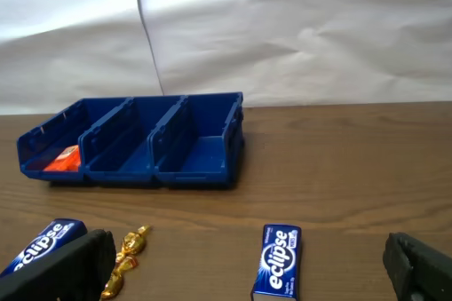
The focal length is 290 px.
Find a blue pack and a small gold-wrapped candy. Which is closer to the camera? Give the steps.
Blue pack: at (276, 284), depth ~ 24.2 cm
Small gold-wrapped candy: at (134, 239), depth ~ 31.6 cm
Depths: 24.2 < 31.6
Closer to the camera: blue pack
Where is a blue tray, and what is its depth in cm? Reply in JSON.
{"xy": [166, 139], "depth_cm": 40.2}
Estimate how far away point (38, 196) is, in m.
0.42
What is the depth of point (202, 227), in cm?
33.8
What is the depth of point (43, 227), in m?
0.36
